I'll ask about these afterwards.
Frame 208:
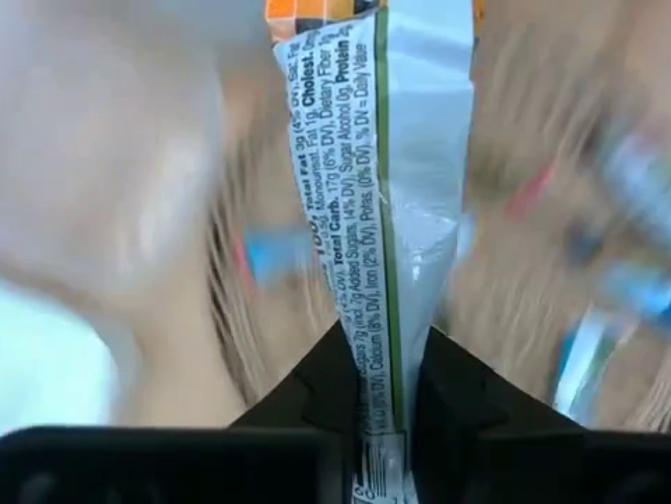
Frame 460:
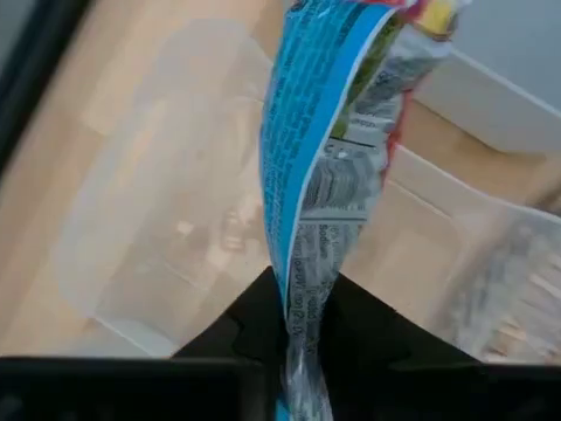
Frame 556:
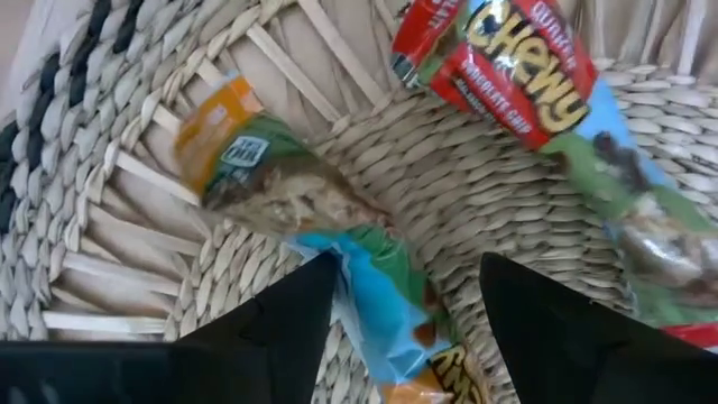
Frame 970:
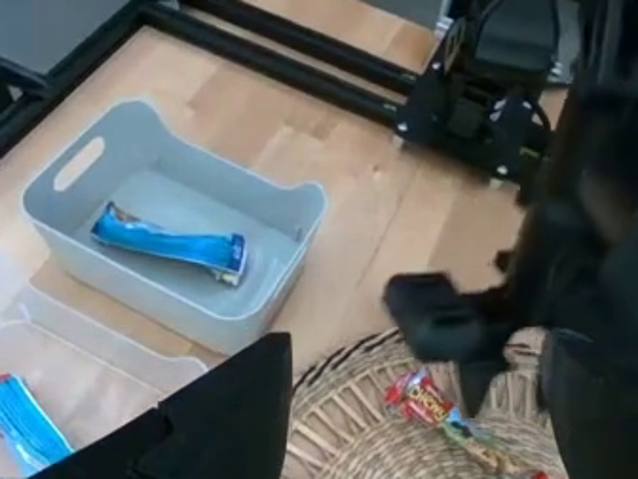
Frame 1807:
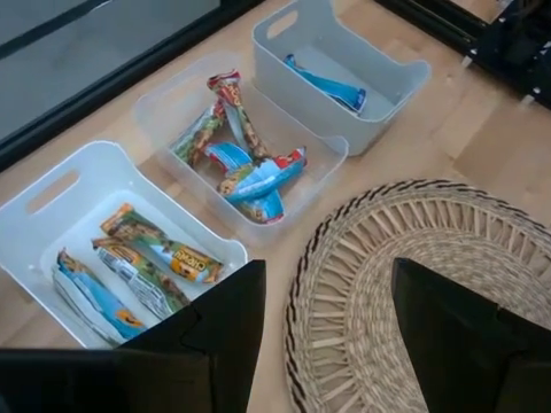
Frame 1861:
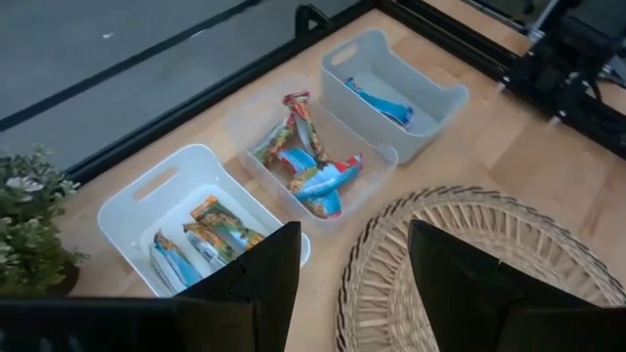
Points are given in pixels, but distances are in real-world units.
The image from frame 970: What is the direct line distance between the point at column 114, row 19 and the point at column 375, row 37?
around 285 millimetres
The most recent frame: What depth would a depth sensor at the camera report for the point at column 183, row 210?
around 407 millimetres
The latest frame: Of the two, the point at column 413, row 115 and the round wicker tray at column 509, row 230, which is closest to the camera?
the round wicker tray at column 509, row 230
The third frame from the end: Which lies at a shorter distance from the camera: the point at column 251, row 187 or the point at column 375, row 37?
the point at column 251, row 187
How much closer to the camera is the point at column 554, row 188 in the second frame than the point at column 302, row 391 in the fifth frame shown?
110 millimetres
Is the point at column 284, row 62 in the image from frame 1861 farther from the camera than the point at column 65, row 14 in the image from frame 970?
no
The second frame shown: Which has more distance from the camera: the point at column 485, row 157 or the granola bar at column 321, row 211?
the point at column 485, row 157
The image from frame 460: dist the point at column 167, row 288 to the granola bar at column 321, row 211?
around 187 millimetres
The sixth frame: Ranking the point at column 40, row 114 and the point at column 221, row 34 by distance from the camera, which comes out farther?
the point at column 221, row 34
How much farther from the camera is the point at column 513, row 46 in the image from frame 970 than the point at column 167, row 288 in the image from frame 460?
290 millimetres
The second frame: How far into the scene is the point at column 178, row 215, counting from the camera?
around 234 millimetres
